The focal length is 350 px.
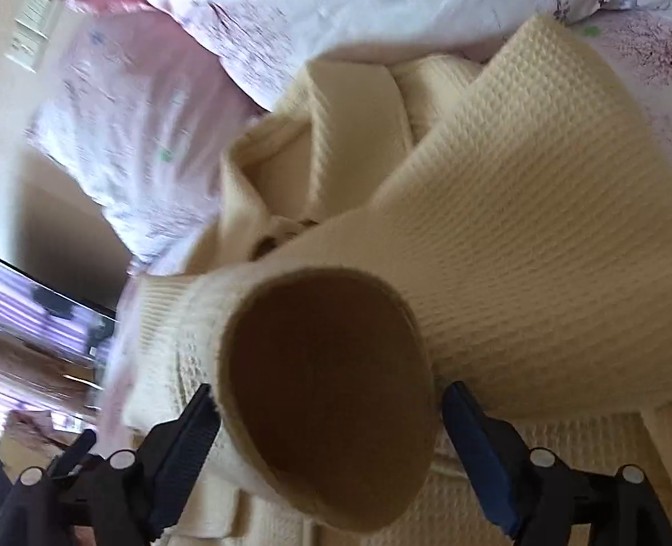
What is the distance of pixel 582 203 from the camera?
0.356 ft

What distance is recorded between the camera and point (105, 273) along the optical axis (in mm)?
893

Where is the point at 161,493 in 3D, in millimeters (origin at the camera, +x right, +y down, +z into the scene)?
(-40, 49, 61)

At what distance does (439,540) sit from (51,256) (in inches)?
42.30

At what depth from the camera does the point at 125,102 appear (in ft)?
1.189

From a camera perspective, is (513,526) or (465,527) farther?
(465,527)

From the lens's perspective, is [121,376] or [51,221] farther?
[51,221]

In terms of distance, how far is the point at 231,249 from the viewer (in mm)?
321

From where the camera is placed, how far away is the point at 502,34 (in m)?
0.221

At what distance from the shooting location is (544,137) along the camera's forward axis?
0.401ft

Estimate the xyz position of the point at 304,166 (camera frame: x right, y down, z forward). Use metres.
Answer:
(-0.028, -0.099, 0.318)

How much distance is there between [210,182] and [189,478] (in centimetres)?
40.8

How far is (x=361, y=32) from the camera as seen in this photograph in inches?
9.77

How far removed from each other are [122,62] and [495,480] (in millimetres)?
505

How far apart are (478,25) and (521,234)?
207mm

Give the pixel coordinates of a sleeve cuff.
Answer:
(328, 401)

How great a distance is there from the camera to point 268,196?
1.102ft

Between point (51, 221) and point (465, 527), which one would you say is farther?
point (51, 221)
